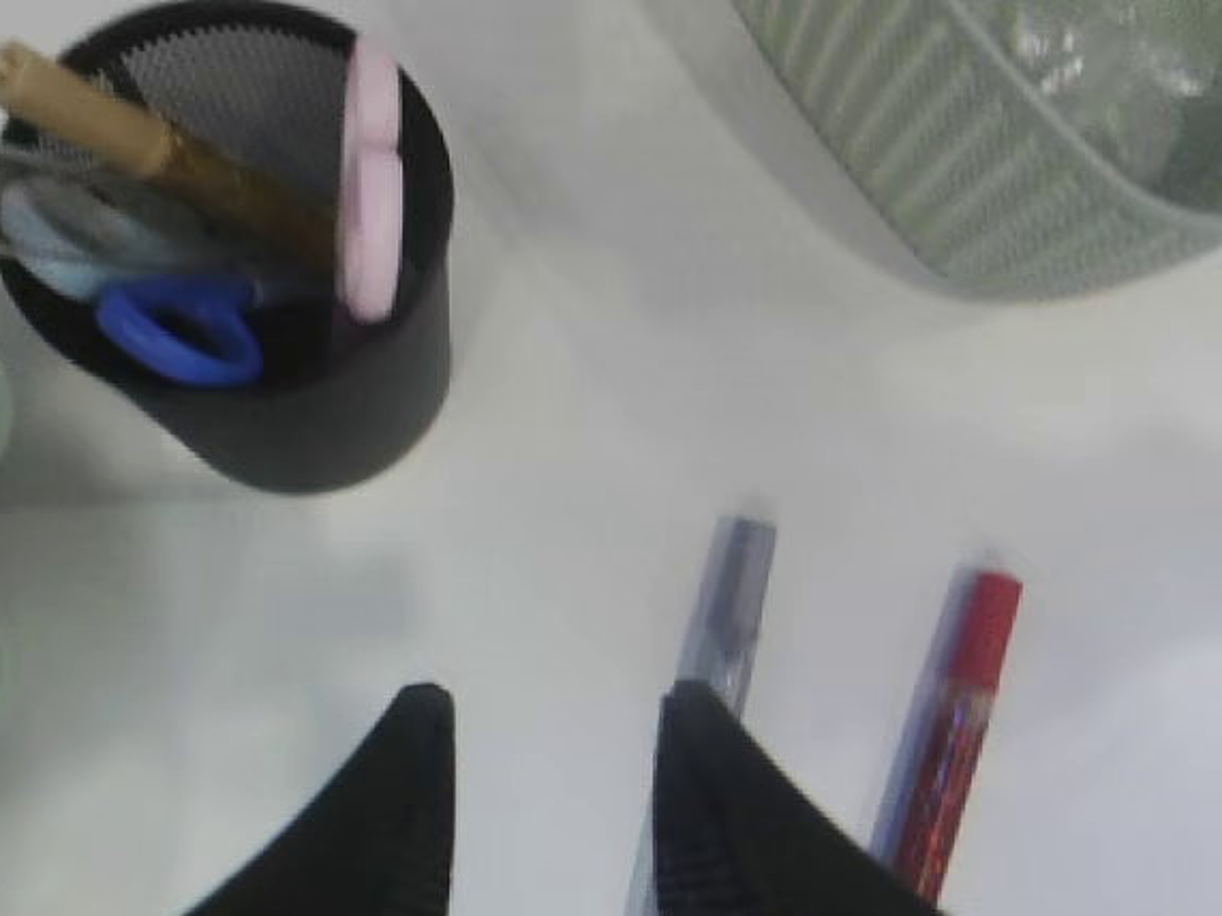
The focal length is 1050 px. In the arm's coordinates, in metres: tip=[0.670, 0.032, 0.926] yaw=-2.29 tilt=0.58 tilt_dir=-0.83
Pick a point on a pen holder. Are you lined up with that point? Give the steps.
Pen holder: pixel (249, 75)
Where the gripper would land: (502, 722)
Offset right in the image: about -0.055 m
Offset up in the image: about 0.126 m
Image right, in the arm's axes = (cos(yaw), sin(yaw)) = (cos(-2.29), sin(-2.29)) = (-0.659, -0.752)
Image up, in the arm's axes = (-sin(yaw), cos(yaw)) = (0.752, -0.659)
Move = offset right * image right + offset up * image up = -0.055 * (-0.659, -0.752) + 0.126 * (0.752, -0.659) = (0.131, -0.042) m
New position = tip + move = (0.670, 0.032) + (0.131, -0.042) = (0.801, -0.010) m
Length of the move = sqrt(0.131^2 + (-0.042)^2) = 0.138 m
Lined up (within 0.02 m)? 0.138 >= 0.02, so no
